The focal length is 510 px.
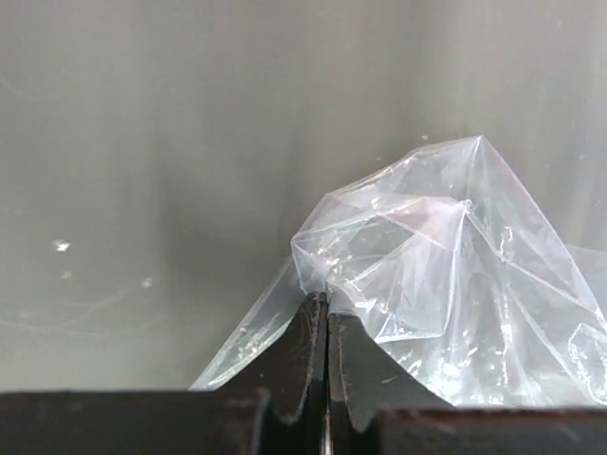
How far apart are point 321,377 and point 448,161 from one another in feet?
0.30

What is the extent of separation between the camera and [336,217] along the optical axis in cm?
14.3

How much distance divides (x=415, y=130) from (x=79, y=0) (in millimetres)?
89

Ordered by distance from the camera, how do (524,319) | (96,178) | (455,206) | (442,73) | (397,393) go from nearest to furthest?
(397,393) < (96,178) < (442,73) < (455,206) < (524,319)

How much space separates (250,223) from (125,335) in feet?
0.14

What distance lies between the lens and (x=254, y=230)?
13.3 centimetres

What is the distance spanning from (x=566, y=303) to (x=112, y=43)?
0.19 metres

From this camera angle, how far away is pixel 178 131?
11.5cm

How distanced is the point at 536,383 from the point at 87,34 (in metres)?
0.21

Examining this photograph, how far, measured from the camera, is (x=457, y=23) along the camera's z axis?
0.454ft

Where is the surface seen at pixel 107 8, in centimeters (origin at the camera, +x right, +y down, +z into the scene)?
(-3.8, -4.3, 10.1)

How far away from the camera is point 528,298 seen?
0.641ft

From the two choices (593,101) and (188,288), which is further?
(593,101)

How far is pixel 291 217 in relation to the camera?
0.14m

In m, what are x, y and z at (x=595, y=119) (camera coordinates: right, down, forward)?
(0.106, -0.039, 0.178)

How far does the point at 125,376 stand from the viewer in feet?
0.43

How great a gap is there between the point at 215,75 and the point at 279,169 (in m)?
0.03

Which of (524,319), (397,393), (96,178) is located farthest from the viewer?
(524,319)

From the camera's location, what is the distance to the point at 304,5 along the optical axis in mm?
118

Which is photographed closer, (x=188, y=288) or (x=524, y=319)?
(x=188, y=288)

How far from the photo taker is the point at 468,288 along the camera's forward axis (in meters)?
0.18

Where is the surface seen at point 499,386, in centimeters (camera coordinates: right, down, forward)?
(7.9, 6.4, 19.9)

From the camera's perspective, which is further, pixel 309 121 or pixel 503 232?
pixel 503 232
